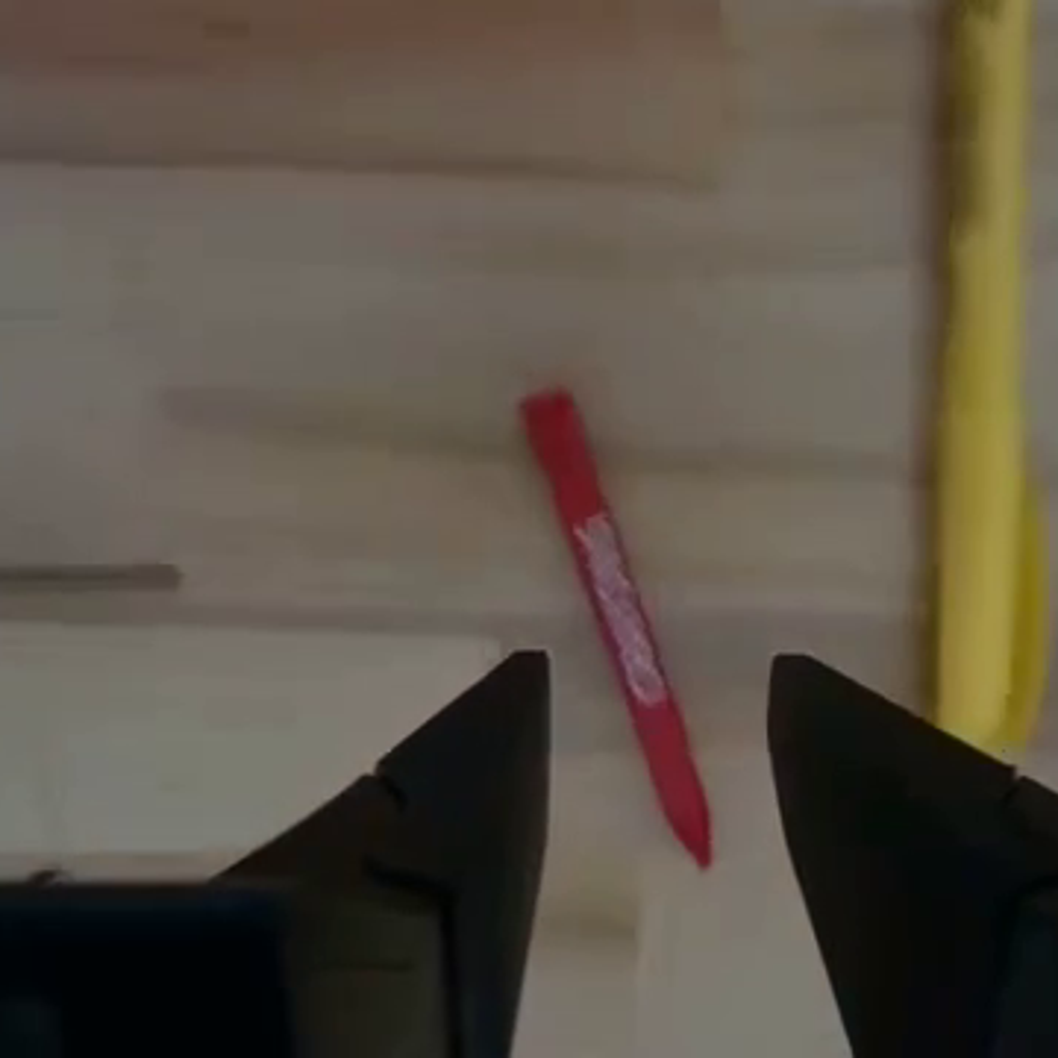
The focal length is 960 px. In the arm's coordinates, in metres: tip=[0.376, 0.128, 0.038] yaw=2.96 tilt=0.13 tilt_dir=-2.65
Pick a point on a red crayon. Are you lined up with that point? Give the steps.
Red crayon: pixel (615, 615)
Going straight down, the gripper lands at: (619, 579)
Offset right in the image ≈ -0.001 m
Offset up in the image ≈ -0.006 m
Image right, in the arm's axes = (cos(yaw), sin(yaw)) = (cos(2.96), sin(2.96)) = (-0.984, 0.181)
Image up, in the arm's axes = (-sin(yaw), cos(yaw)) = (-0.181, -0.984)
Move = offset right × image right + offset up × image up = -0.001 × (-0.984, 0.181) + (-0.006) × (-0.181, -0.984) = (0.002, 0.006) m
Goal = tip + move = (0.376, 0.128) + (0.002, 0.006) = (0.378, 0.134) m
Length of the move = √(0.002² + 0.006²) = 0.006 m
Lined up (within 0.02 m)? 0.006 < 0.02, so yes
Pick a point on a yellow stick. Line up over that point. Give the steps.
Yellow stick: pixel (983, 383)
Going straight down, the gripper lands at: (619, 579)
Offset right in the image ≈ 0.053 m
Offset up in the image ≈ 0.032 m
Image right, in the arm's axes = (cos(yaw), sin(yaw)) = (cos(2.96), sin(2.96)) = (-0.984, 0.181)
Image up, in the arm's axes = (-sin(yaw), cos(yaw)) = (-0.181, -0.984)
Move = offset right × image right + offset up × image up = 0.053 × (-0.984, 0.181) + 0.032 × (-0.181, -0.984) = (-0.058, -0.022) m
Goal = tip + move = (0.376, 0.128) + (-0.058, -0.022) = (0.318, 0.106) m
Length of the move = √((-0.058)² + (-0.022)²) = 0.062 m
Lined up to begin with (within 0.02 m)? 0.062 ≥ 0.02, so no
